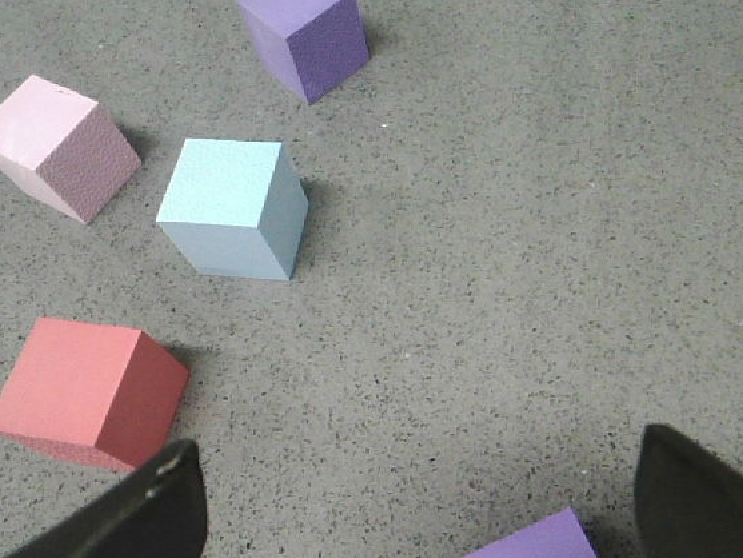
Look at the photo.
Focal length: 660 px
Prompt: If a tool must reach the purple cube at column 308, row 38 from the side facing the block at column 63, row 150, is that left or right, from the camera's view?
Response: left

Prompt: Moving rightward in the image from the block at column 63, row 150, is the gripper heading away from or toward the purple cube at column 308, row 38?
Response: toward

